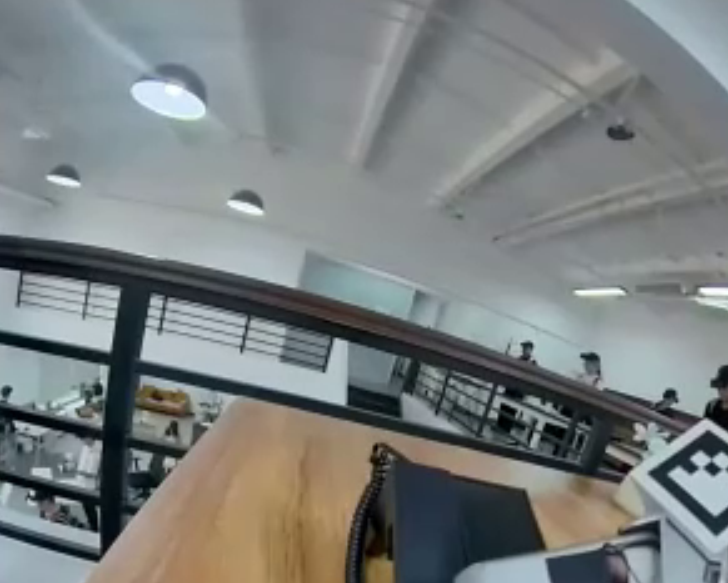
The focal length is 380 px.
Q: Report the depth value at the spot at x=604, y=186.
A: 162.1 inches.
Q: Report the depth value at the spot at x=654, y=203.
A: 142.5 inches.
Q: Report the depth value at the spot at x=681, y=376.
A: 166.8 inches.
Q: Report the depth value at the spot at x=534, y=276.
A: 246.7 inches.
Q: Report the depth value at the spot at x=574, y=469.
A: 34.3 inches.
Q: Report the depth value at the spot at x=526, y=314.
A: 243.2 inches.
